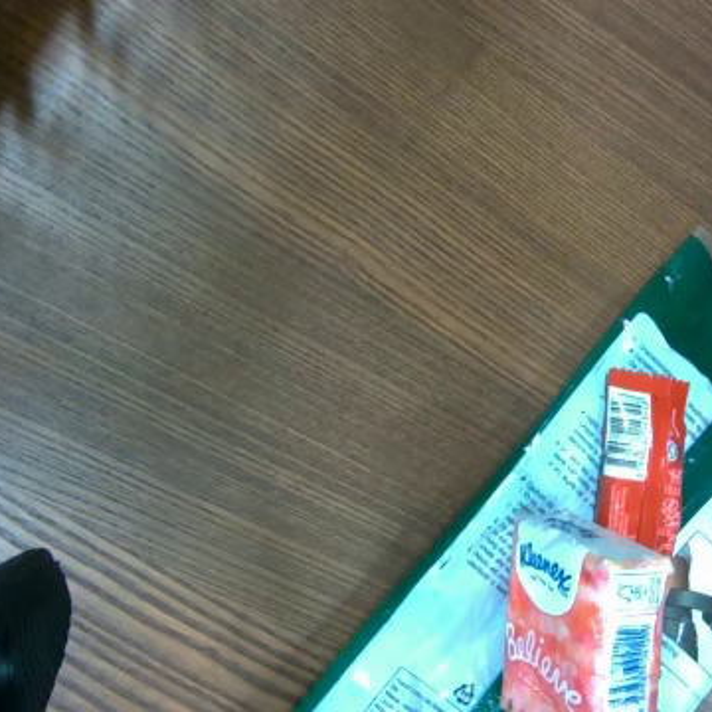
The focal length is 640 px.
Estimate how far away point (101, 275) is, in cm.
21.3
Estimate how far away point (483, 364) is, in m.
0.242
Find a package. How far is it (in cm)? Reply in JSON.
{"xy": [588, 584], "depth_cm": 18.8}
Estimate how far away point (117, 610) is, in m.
0.218
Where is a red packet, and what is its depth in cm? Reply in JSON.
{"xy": [645, 428], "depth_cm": 23.0}
